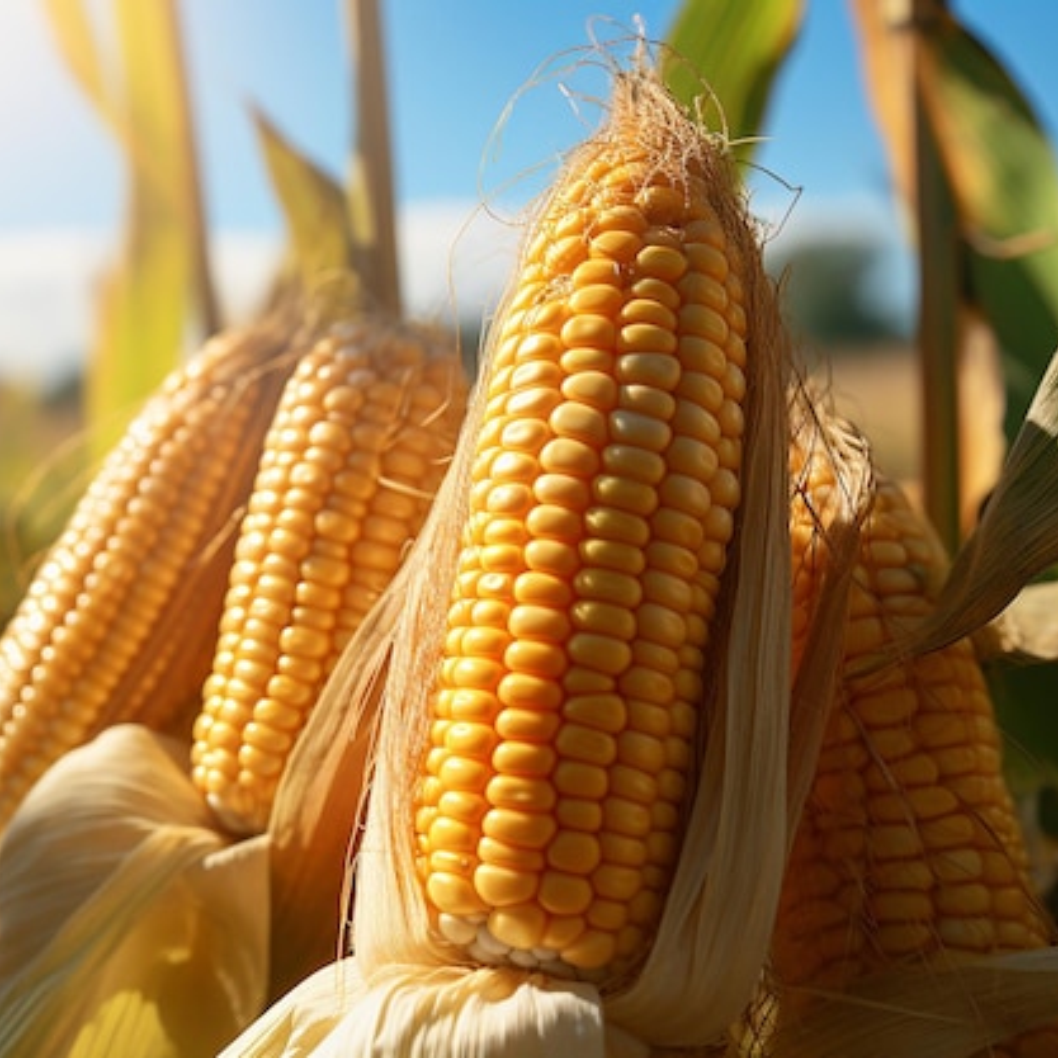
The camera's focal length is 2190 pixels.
- How far is the spot at pixel column 726, row 470 from where the picture was taken? Reply in plain English.
- The spot at pixel column 726, row 470 lies at roughly 425mm from the camera.
- Calculate the distance from the corn cob located at column 592, row 559 to the spot at pixel column 868, row 744. Reply in plain English.
- The 3D distance between the corn cob located at column 592, row 559 and the spot at pixel column 868, row 744 comes to 81mm.
- camera to the spot at pixel column 584, row 374 distance pls
Reply in plain English.
- From where the picture was taken, the spot at pixel column 584, row 374 is about 424mm away.
- Find the distance between the husk leaf located at column 737, row 744 and the camera. Reply in plain English.
- From the look of it, the husk leaf located at column 737, row 744 is 407mm from the camera.
- closer one? the corn cob located at column 592, row 559 / the spot at pixel column 74, row 843
Reply in plain English.
- Between the corn cob located at column 592, row 559 and the spot at pixel column 74, row 843, the one more in the foreground is the corn cob located at column 592, row 559.
